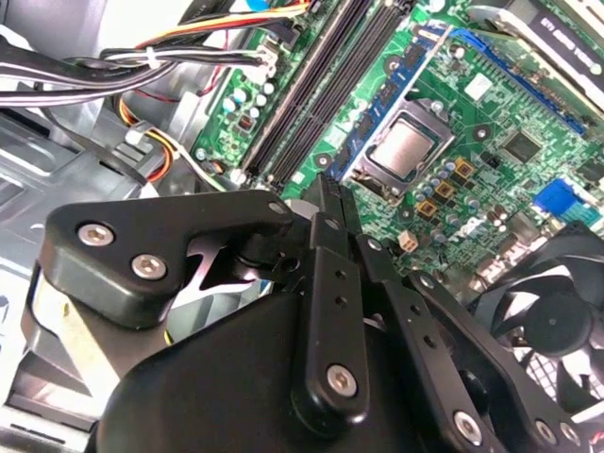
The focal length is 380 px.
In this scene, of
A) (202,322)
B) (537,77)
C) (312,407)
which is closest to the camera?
(312,407)

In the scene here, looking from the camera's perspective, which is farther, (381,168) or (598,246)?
(381,168)

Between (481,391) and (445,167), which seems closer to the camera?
(481,391)

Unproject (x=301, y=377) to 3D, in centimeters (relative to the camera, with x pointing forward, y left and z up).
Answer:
(6.5, 0.0, -2.7)

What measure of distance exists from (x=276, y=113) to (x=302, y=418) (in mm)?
195

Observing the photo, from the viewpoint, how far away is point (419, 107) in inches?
9.18

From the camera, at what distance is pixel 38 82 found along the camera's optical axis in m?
0.16

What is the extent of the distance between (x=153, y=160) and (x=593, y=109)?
0.23 metres

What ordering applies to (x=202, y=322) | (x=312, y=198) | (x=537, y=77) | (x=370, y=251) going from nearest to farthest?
(x=370, y=251) < (x=312, y=198) < (x=537, y=77) < (x=202, y=322)

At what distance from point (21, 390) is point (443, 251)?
0.949 feet

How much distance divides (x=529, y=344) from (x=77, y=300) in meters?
0.23

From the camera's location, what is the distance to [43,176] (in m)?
0.18

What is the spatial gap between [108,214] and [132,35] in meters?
0.21

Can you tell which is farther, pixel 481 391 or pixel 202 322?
pixel 202 322

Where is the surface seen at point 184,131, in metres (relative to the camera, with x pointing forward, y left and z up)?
(0.259, 0.081, 0.064)

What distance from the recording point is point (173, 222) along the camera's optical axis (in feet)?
0.29

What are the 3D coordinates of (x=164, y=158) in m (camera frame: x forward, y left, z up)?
(0.241, 0.088, 0.042)

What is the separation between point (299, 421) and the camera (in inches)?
2.47

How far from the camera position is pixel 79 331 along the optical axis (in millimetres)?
71

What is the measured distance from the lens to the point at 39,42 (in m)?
0.24

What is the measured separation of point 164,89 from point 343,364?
0.798 ft

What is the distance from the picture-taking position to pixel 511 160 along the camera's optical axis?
25.5 cm

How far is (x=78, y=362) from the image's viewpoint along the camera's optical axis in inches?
2.85
